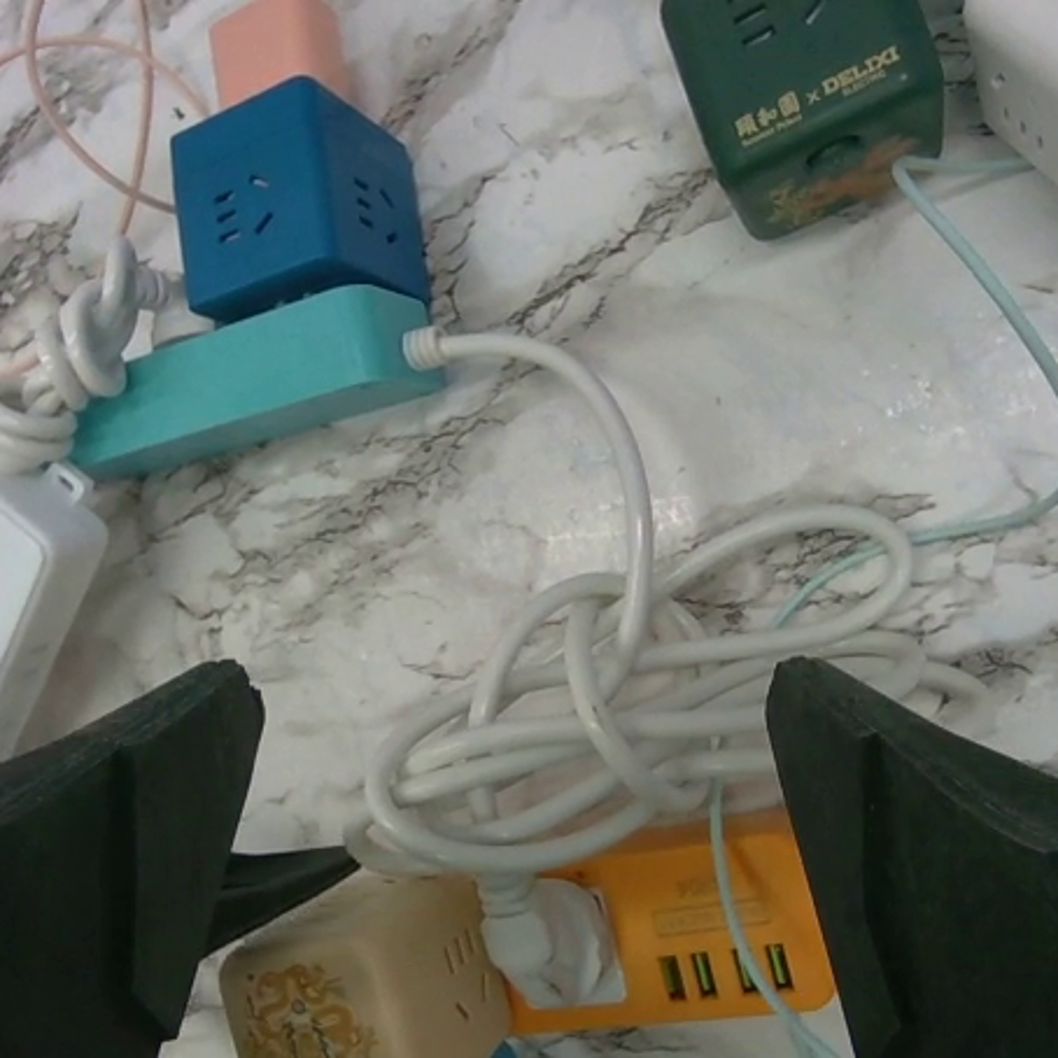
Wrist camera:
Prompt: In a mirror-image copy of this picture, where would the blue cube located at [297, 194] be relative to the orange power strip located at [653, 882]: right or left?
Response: right

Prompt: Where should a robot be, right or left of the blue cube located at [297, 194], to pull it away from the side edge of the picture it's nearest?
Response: right

